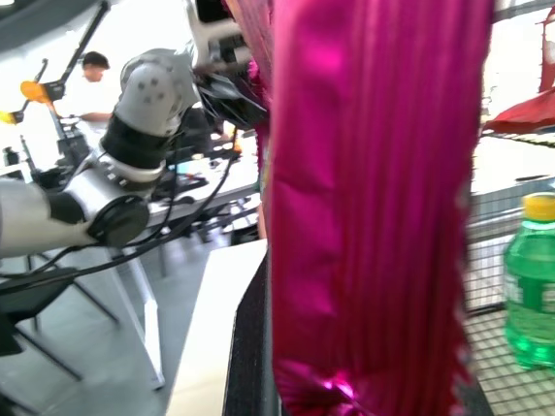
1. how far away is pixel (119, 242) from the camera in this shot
37.2 centimeters.
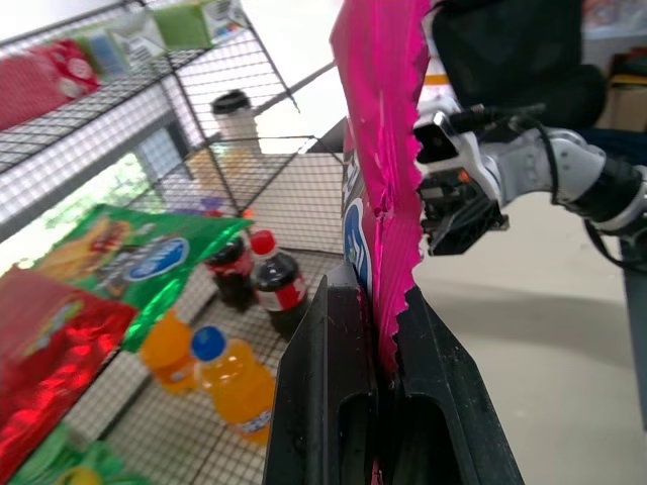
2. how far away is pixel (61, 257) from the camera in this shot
35.4 centimeters.
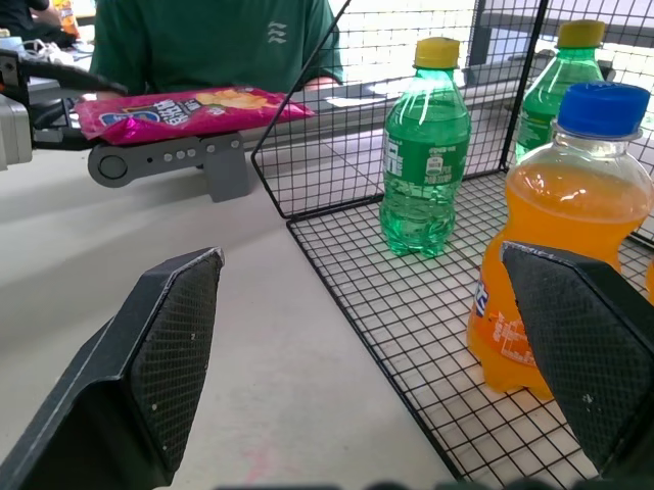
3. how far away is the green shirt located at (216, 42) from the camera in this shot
81.3 centimeters.
